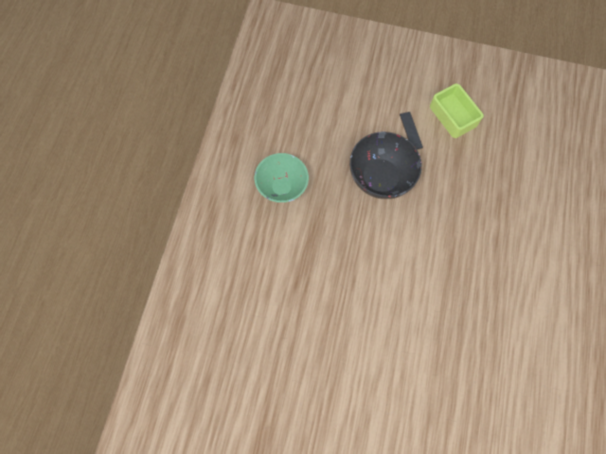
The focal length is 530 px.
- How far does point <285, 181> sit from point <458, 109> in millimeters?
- 315 millimeters
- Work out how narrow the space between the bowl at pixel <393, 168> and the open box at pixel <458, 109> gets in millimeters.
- 88 millimeters
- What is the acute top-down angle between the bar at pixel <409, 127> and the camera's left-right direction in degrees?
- 76°
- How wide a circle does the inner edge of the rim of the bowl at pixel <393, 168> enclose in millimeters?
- 104 millimeters
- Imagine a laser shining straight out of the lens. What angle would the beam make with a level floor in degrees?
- 70°
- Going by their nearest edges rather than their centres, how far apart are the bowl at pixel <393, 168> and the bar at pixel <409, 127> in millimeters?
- 30 millimeters
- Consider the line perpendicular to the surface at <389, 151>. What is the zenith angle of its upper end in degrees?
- 47°
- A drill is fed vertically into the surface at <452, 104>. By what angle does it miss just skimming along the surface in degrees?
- 90°
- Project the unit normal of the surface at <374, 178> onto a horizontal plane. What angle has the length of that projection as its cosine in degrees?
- 90°
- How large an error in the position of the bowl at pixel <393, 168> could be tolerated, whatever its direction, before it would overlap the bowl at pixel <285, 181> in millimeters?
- 63 millimeters
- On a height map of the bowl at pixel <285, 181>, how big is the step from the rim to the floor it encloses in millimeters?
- 32 millimeters
